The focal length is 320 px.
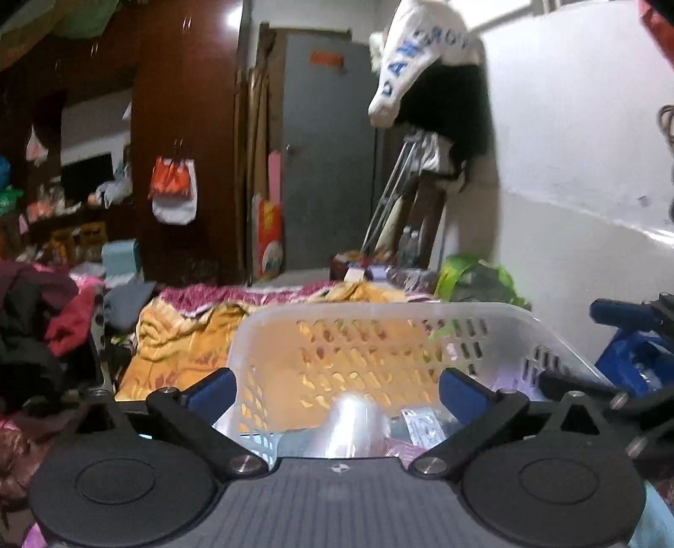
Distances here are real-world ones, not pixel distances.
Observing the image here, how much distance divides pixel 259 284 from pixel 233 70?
5.178ft

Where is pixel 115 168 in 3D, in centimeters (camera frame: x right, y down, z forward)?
(-179.8, -104.8, 190.4)

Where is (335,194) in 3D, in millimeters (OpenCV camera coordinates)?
(-18, -803, 2363)

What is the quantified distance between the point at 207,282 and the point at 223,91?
4.406 ft

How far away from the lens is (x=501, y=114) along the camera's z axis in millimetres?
875

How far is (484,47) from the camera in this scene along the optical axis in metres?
0.838

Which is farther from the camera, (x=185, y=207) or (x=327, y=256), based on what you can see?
(x=327, y=256)

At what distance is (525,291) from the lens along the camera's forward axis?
0.902 metres

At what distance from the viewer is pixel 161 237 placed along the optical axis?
6.291ft

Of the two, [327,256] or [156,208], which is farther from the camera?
[327,256]

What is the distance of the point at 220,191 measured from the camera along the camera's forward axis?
1.900 m

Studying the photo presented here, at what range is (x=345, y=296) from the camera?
1.081 metres

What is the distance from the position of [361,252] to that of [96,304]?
1394 millimetres

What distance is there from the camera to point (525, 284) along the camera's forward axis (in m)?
0.900

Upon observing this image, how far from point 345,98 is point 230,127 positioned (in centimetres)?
90.6

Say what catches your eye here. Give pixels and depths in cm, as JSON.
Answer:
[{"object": "perforated basket", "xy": [379, 333], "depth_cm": 27.3}]

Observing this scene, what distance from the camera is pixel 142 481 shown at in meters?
0.045

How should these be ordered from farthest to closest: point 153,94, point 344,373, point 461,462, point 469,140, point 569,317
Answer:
1. point 153,94
2. point 469,140
3. point 569,317
4. point 344,373
5. point 461,462
